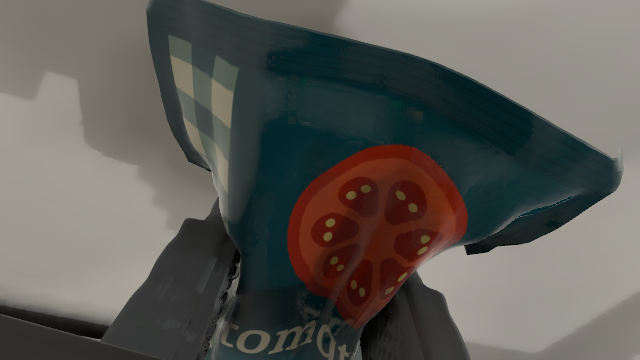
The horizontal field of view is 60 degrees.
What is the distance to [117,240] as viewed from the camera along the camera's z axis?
0.408m

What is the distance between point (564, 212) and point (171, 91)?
9.5cm

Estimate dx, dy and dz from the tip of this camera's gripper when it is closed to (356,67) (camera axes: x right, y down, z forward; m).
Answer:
(0.011, -0.042, -0.080)

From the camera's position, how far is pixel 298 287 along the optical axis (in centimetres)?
13.3

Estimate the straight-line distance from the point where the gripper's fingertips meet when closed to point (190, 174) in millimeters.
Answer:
168

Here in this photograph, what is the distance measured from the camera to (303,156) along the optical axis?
0.112 m

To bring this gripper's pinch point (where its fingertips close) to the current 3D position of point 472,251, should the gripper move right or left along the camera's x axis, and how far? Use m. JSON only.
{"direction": "right", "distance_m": 0.044}

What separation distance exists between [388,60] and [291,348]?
8.4 centimetres

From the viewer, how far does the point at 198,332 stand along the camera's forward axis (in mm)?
98

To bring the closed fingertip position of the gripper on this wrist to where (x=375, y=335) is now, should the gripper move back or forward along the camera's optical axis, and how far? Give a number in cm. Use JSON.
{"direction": "back", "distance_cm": 4.2}

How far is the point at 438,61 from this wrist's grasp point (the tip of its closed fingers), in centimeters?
11.2

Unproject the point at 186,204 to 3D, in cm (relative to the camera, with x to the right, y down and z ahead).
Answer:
(-8.7, 1.6, 36.0)

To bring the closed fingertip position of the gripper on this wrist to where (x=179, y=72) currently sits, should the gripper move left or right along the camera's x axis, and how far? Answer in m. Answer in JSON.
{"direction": "left", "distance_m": 0.027}

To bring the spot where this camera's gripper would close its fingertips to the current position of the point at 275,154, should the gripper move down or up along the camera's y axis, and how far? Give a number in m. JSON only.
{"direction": "up", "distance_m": 0.026}

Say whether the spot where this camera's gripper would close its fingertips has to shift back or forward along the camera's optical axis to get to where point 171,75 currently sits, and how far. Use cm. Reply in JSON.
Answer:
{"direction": "back", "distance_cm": 5.8}

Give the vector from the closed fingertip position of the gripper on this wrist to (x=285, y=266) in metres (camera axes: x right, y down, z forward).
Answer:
(-0.004, -0.001, -0.058)

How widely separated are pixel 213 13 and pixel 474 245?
0.086 meters

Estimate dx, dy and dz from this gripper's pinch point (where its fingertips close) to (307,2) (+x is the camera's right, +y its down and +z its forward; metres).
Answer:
(-0.001, -0.094, 0.045)

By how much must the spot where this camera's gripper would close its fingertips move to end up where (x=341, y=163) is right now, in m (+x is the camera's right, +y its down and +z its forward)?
(0.008, -0.024, -0.071)

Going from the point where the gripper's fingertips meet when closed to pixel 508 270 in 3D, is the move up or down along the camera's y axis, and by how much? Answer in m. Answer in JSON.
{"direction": "down", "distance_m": 0.042}
